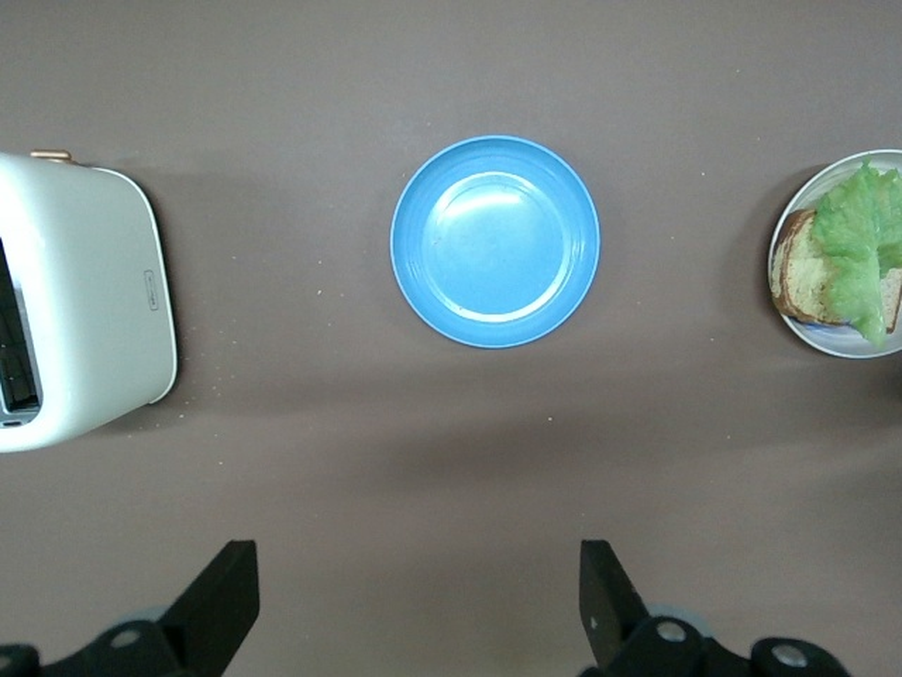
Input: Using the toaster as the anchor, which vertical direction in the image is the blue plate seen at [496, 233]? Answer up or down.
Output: up
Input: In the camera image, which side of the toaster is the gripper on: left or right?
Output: right
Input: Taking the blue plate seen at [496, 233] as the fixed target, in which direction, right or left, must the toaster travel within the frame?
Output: right
